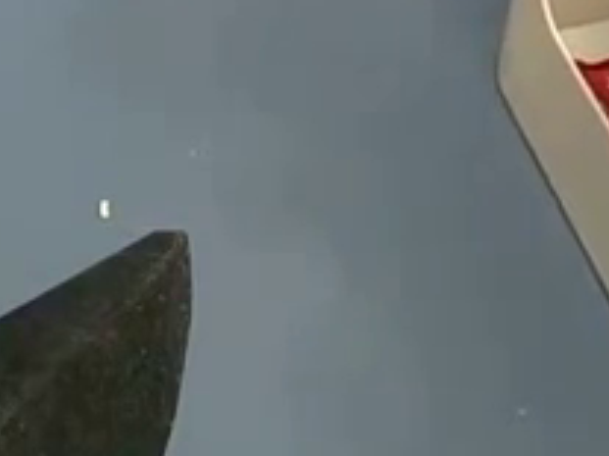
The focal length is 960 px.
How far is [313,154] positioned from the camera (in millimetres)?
332

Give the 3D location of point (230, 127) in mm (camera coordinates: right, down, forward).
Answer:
(-25, -35, 336)

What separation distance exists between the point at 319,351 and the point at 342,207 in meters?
0.051

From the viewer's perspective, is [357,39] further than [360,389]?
Yes

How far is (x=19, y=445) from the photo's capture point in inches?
2.82

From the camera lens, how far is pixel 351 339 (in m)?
0.299

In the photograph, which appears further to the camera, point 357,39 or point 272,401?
point 357,39

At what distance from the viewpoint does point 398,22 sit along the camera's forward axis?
365 millimetres

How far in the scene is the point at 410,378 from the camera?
0.295m

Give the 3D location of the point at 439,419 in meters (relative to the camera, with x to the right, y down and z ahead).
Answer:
(0.040, 0.055, 0.289)

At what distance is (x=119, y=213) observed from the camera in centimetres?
31.6

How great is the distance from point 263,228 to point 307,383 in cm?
5.4

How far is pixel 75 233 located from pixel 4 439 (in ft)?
0.809

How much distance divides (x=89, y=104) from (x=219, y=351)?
0.101 metres

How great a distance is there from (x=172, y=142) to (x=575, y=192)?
0.444 ft

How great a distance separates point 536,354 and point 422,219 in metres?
0.058

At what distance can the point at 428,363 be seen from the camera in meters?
0.297

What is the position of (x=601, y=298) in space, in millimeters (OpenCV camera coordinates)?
(97, 23, 312)

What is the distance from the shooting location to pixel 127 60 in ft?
1.138

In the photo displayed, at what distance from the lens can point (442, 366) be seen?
0.976 feet
